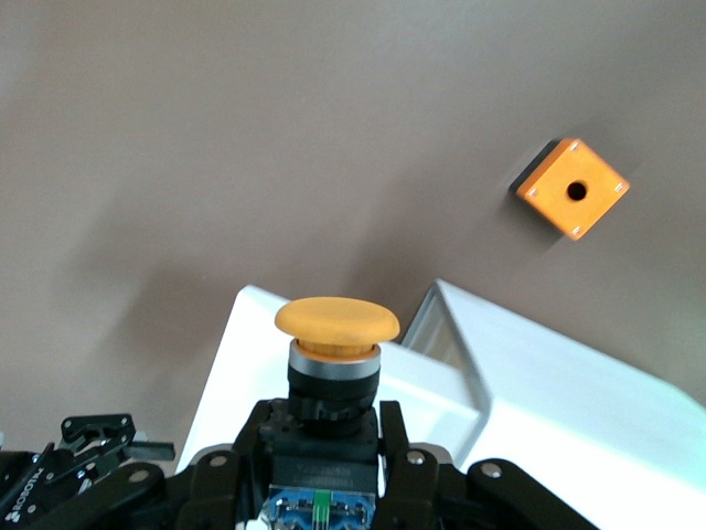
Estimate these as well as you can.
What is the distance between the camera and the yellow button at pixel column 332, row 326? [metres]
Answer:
0.134
